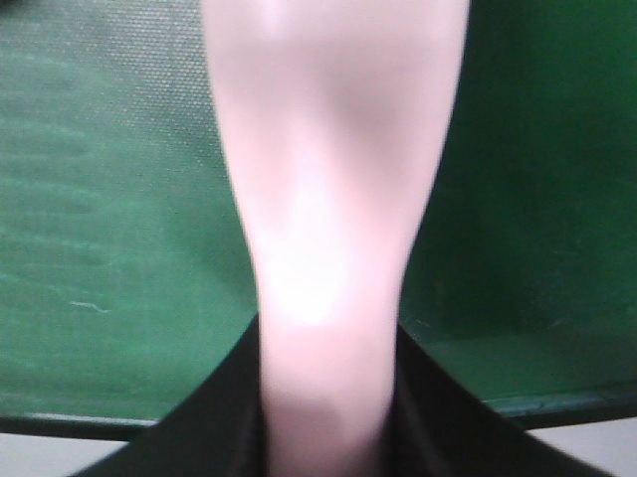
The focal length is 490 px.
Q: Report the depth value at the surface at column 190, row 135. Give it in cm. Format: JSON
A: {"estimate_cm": 15.5}
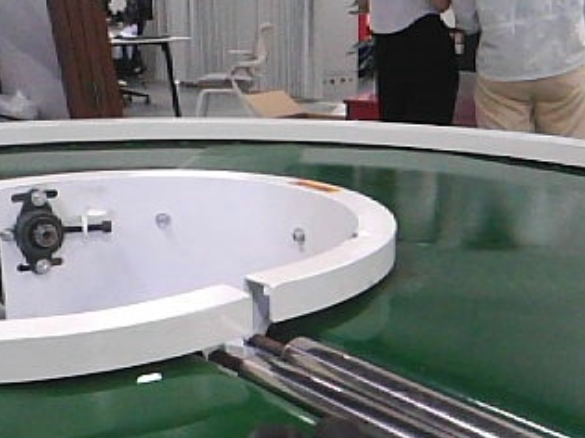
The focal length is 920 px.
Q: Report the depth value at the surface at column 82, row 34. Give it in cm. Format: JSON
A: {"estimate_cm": 201.9}
